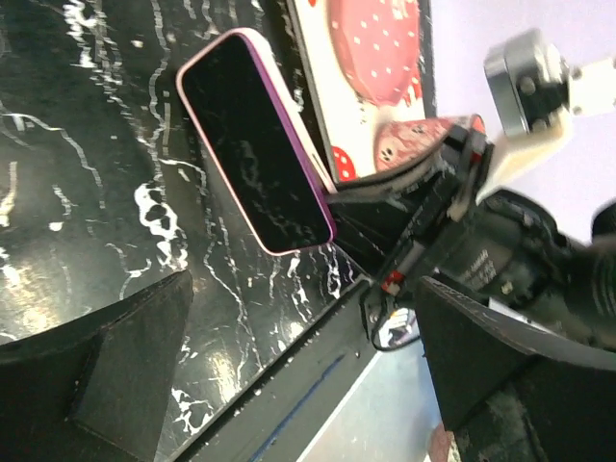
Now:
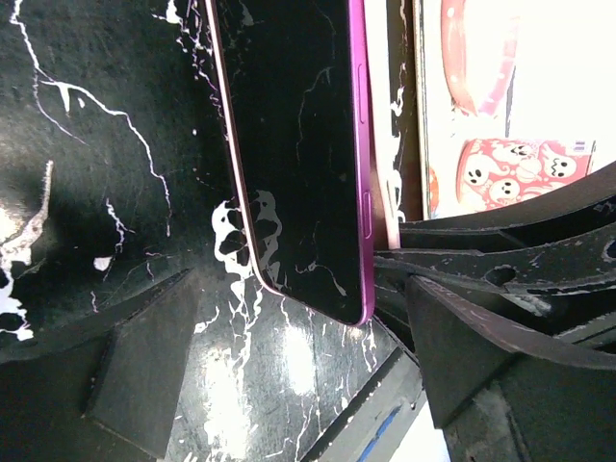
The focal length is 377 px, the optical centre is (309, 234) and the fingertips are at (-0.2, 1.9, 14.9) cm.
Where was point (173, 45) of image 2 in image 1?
[88, 82]
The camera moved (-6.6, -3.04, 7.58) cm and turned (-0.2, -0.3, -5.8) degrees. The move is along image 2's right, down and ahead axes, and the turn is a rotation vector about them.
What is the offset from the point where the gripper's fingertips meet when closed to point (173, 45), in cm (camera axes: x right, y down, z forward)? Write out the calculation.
Same point in image 1: (88, 82)
Lens distortion: small
With the camera's turn undone = (88, 82) rotated by (0.2, 0.3, 5.8) degrees = (107, 59)
Shift in x = 107 - 173 = -66 px
Pixels from centre = 107 - 309 = -202 px
Depth = (focal length * move right - pixels from centre * move ahead) / shift = (377 * (-6.6) - (-202) * 7.58) / (-66) = (-2488.2 - (-1531.16)) / (-66) = -957.04 / (-66) = 14.5 cm
Right of the camera = (x - centre x) * depth / focal length = (173 - 309) * 14.5 / 377 = -5.2 cm
Down from the camera = (y - centre y) * depth / focal length = (45 - 234) * 14.5 / 377 = -7.3 cm
From the fingertips = (right, down, depth) - fingertips = (-5.2, -7.3, 14.5) - (-0.2, 1.9, 14.9) = (-5.0, -9.2, -0.4) cm
Would the fingertips close on that exact spot? no
